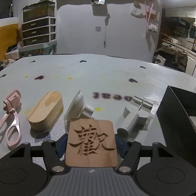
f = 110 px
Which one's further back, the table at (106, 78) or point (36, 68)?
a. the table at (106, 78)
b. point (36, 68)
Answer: b
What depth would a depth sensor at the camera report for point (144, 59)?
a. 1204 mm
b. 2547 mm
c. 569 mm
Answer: a
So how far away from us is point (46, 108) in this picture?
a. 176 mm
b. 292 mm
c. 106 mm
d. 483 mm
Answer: a
